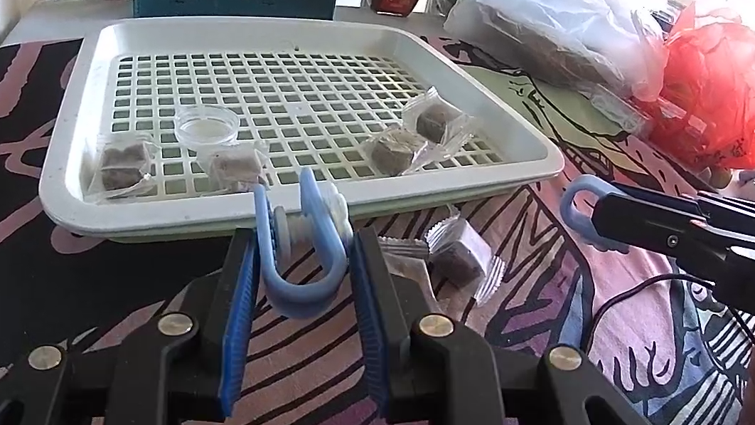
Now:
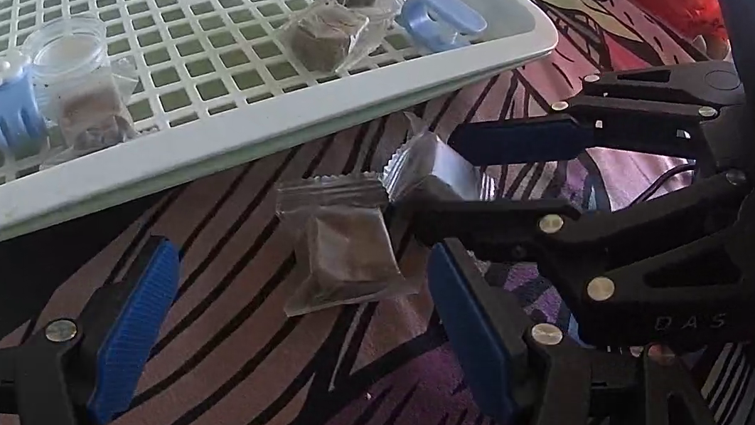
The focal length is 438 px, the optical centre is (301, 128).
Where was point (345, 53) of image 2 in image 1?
[409, 164]
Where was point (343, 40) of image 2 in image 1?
[409, 155]
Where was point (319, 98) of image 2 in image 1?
[393, 185]
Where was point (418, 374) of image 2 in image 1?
hidden
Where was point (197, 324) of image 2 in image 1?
[293, 320]
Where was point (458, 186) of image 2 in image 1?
[478, 256]
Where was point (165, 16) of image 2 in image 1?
[277, 120]
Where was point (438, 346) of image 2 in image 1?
hidden
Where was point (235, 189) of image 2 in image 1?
hidden
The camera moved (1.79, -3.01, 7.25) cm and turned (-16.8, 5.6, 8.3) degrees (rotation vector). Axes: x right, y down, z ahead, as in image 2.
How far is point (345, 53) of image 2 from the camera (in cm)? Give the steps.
In image 1: (409, 164)
Lens distortion: small
Without the rotation = (409, 164) rotated by (16.8, -5.6, -8.3) degrees = (361, 22)
Disparity in y = 22 - 53 = -31 px
Pixels from centre = 22 - 128 = -106 px
Depth = (focal length * move down - pixels from centre * move ahead) / disparity = (438 * (-3.01) - (-106) * 7.25) / (-31) = (-1318.38 - (-768.5)) / (-31) = -549.88 / (-31) = 17.7 cm
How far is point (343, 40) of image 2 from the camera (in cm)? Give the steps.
In image 1: (409, 155)
Lens distortion: small
Without the rotation = (409, 155) rotated by (16.8, -5.6, -8.3) degrees = (360, 13)
Disparity in y = 13 - 40 = -27 px
Pixels from centre = 13 - 128 = -115 px
Depth = (focal length * move down - pixels from centre * move ahead) / disparity = (438 * (-3.01) - (-115) * 7.25) / (-27) = (-1318.38 - (-833.75)) / (-27) = -484.63 / (-27) = 17.9 cm
